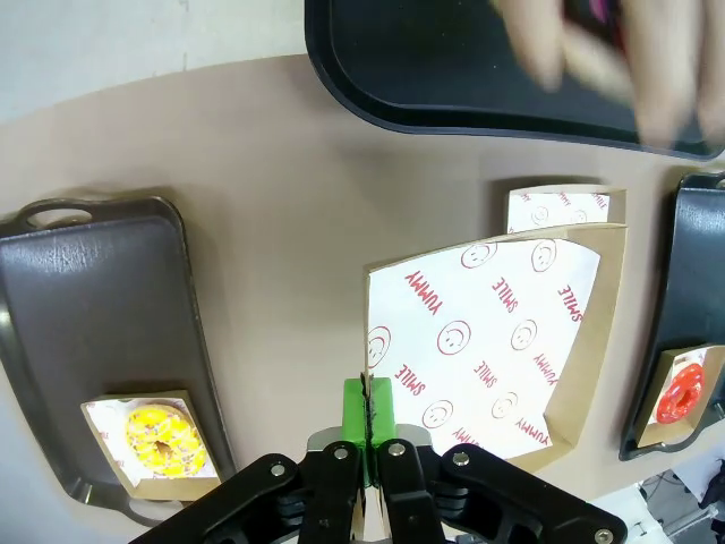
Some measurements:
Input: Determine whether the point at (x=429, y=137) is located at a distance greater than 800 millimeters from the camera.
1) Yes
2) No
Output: 2)
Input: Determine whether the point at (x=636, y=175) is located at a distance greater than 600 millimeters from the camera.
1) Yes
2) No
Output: 2)
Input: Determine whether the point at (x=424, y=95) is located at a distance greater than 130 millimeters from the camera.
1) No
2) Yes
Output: 2)
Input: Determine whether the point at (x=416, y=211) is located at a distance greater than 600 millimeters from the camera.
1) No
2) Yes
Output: 1)
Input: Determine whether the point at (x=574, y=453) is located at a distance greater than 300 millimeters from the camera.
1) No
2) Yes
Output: 2)
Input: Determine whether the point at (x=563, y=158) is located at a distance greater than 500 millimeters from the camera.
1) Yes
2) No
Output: 2)
